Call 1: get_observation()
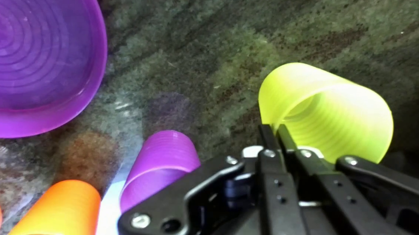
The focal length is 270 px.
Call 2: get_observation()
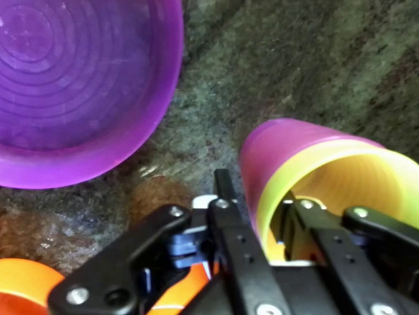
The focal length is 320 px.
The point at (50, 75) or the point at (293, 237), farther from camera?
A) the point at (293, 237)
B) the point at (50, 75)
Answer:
B
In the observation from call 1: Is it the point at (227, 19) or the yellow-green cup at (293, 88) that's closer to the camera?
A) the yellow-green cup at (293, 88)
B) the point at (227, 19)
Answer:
A
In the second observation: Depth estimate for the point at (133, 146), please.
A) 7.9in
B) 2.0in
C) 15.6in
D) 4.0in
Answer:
A
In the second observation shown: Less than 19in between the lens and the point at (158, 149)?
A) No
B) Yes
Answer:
B
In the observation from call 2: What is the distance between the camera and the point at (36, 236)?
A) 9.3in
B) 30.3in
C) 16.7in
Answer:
A
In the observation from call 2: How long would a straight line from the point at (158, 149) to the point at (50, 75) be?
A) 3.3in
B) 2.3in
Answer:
A
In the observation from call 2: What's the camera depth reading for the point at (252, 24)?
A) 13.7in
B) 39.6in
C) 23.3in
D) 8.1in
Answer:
D
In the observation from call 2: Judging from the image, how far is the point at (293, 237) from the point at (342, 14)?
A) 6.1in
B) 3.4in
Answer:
A
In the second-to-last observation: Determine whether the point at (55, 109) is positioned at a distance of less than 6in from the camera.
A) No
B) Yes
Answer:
A
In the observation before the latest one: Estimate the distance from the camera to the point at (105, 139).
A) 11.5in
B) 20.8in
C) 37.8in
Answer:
A
